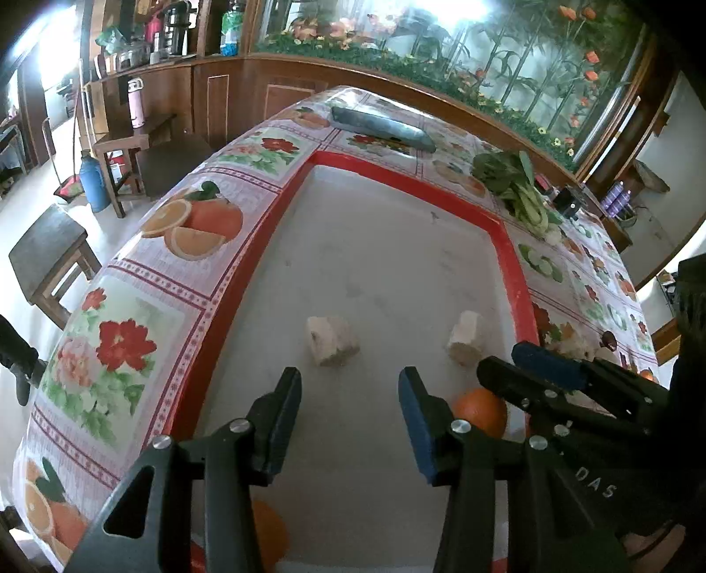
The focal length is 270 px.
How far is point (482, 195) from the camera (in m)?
0.323
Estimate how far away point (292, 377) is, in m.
0.107
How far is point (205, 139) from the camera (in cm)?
104.9
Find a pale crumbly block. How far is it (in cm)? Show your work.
Location: (332, 337)
Edge pixels: (309, 341), (357, 339)
Size in the image = √((357 − 309)² + (341 − 339)²) = 48 px
Real size ≈ 2.4 cm
Depth = focal length × real size ÷ size in the image = 270 × 2.4 ÷ 48 = 13.5 cm
